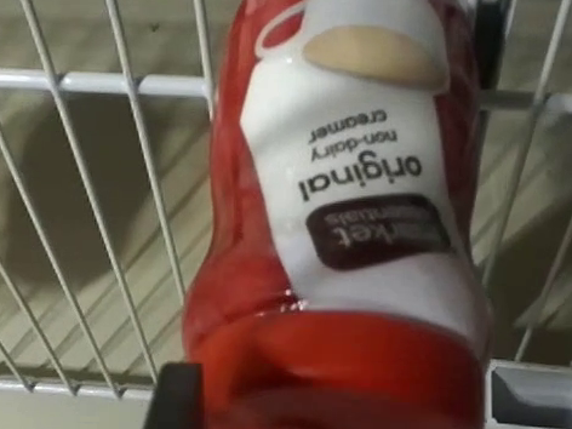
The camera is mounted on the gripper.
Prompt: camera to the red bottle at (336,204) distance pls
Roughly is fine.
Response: 186 millimetres

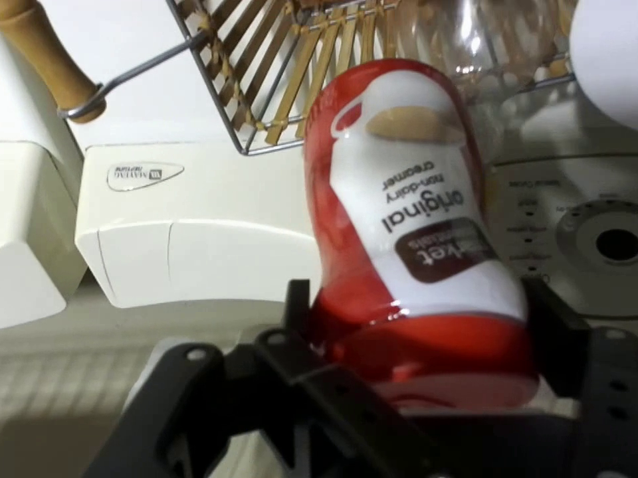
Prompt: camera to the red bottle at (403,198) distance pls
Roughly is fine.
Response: 147 millimetres

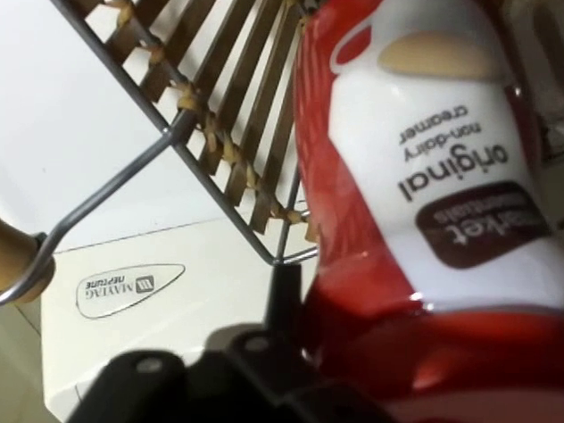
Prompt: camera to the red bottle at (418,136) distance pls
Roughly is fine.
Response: 149 millimetres

